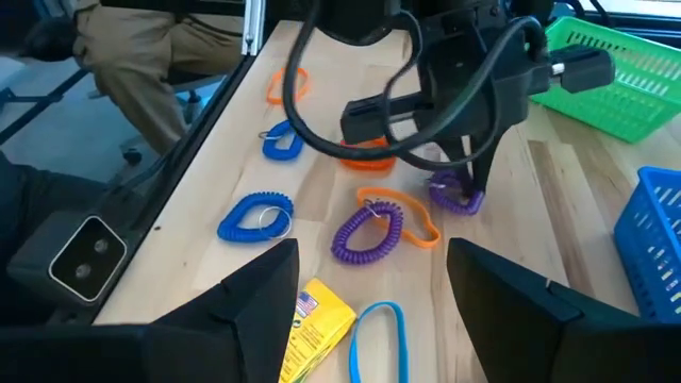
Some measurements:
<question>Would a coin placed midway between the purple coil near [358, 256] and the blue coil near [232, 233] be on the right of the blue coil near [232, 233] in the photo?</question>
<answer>Yes</answer>
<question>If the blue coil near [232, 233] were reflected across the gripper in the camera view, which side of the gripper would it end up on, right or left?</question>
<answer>Right</answer>
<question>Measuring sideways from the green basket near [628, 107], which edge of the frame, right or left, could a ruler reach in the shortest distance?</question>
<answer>Right</answer>
